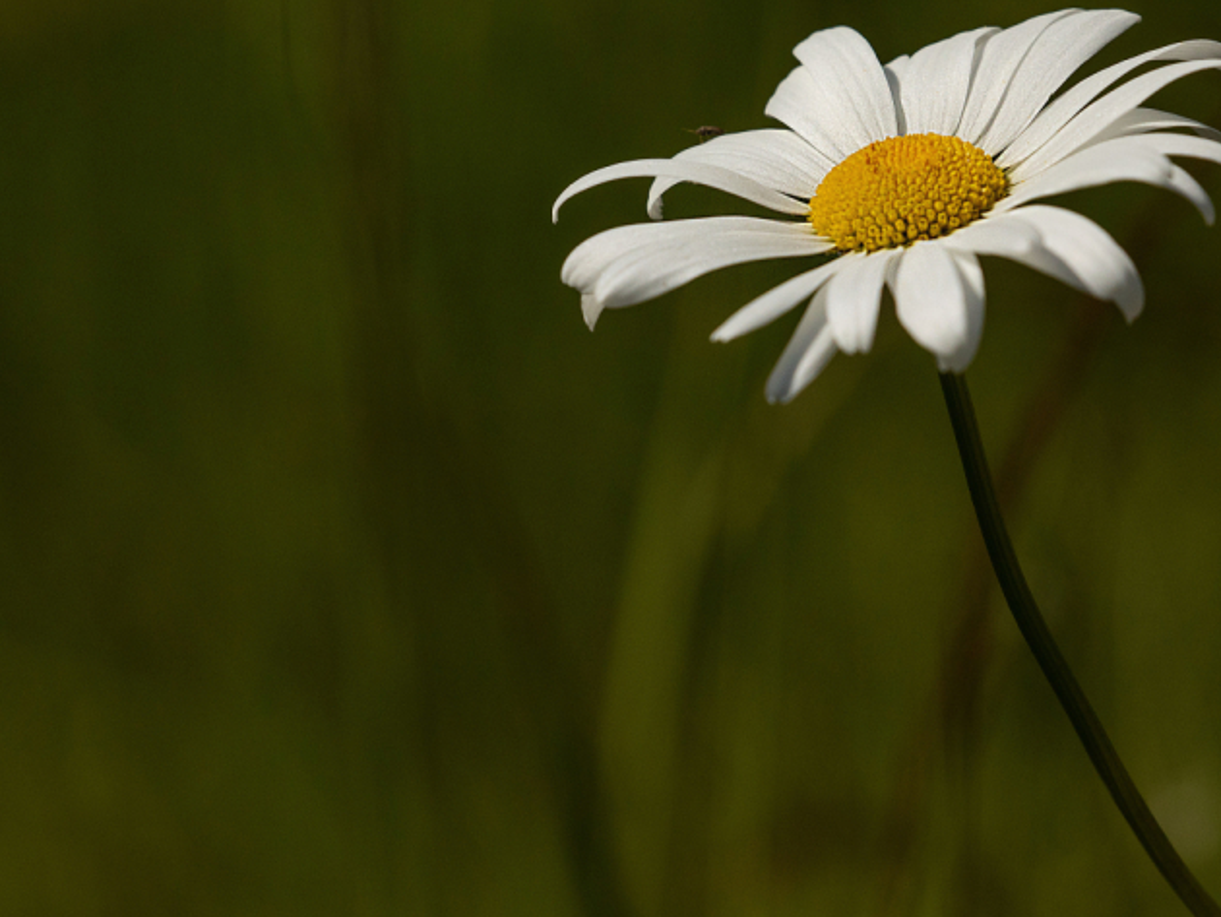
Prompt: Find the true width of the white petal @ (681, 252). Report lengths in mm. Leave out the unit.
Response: 4

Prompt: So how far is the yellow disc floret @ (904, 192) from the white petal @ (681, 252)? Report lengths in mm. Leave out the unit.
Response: 17

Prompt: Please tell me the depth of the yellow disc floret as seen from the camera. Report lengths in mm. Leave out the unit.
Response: 111

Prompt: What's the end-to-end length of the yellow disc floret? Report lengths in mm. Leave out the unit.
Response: 14

